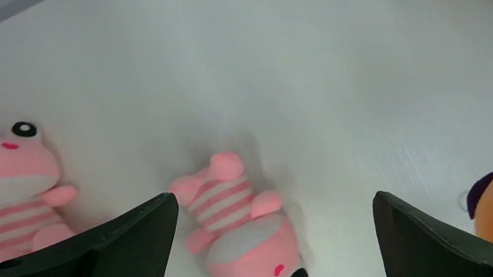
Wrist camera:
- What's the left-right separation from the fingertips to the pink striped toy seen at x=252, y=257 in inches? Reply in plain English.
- The lateral shift required before the jaws line up with the pink striped toy seen at x=252, y=257 is 1 inch to the left.
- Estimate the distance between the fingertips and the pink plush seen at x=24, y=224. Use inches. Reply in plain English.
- The separation between the fingertips and the pink plush seen at x=24, y=224 measures 16 inches.
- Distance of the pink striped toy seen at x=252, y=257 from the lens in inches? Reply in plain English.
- By my estimate, the pink striped toy seen at x=252, y=257 is 15 inches from the camera.
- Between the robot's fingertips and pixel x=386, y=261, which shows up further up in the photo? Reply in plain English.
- In the photo, the robot's fingertips appear further up.
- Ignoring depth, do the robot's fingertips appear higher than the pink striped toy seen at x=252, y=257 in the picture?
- Yes.
